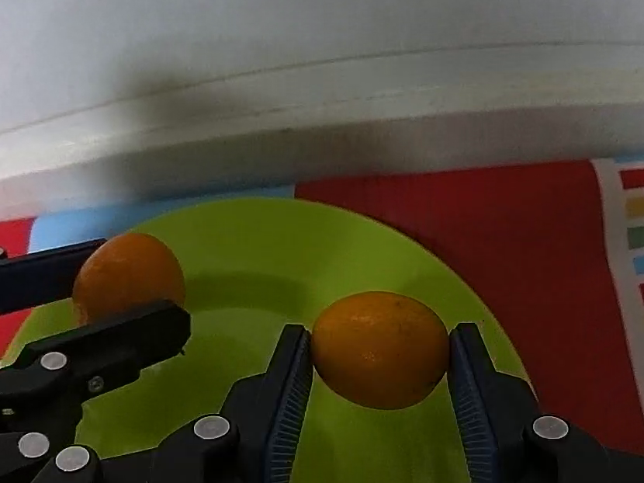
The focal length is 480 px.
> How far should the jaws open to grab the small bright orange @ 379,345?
3.4 cm
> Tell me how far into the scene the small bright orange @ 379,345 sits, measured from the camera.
10.8 cm
